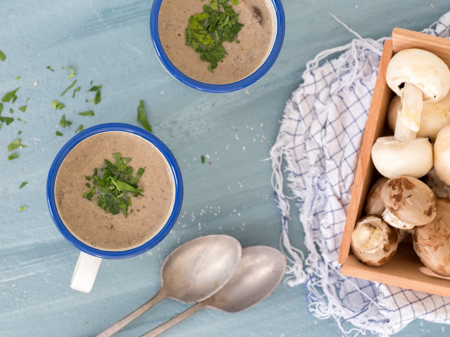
> I need the actual distance from the creamy mushroom soup located at 96,216 to the brown cremini mushroom located at 407,202, not the on-screen one. Reply in plain English.
Around 20.8 cm, point to point.
> The blue rim of bowl located at 106,129 width? Reply in plain English.
9.2 cm or so.
> How far is the mushroom cap located at 402,157 from me, looking through this camera? Reply in plain English.
Its depth is about 41.9 cm.
> Quick check: the brown cremini mushroom located at 407,202 wider than 5.4 cm? True or false?
false
> Looking at the creamy mushroom soup located at 96,216, how wide is it? Reply in plain English.
Around 8.3 cm, I'd say.
> From the mushroom cap located at 402,157, how far is the blue rim of bowl located at 106,129? Reply in plain English.
20.0 cm
